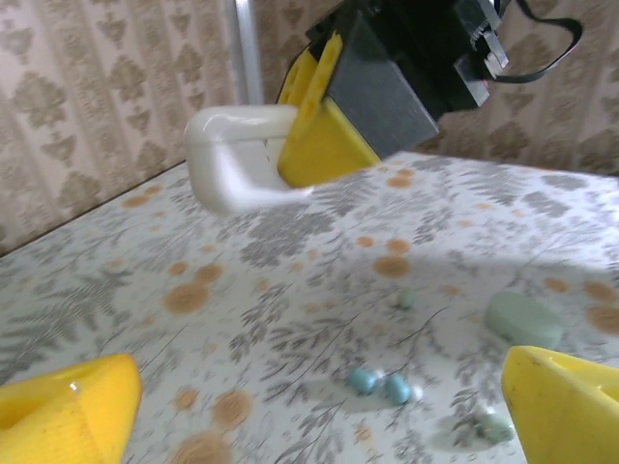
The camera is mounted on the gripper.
is the point at (134, 304) nearer to camera compared to the pale green oval pebble at pixel (522, 320)
True or false?
False.
is the point at (318, 359) nearer to camera compared to the point at (411, 187)
True or false?
True.
is the point at (314, 132) nearer to camera compared to the point at (546, 52)
True or false?
True.
is the point at (169, 38) nearer to camera compared to the point at (113, 226)
True or false?
False.
In the actual world, the pale green oval pebble at pixel (522, 320) is how far from the point at (318, 359)? Reply in plain English.
Around 6.8 inches.
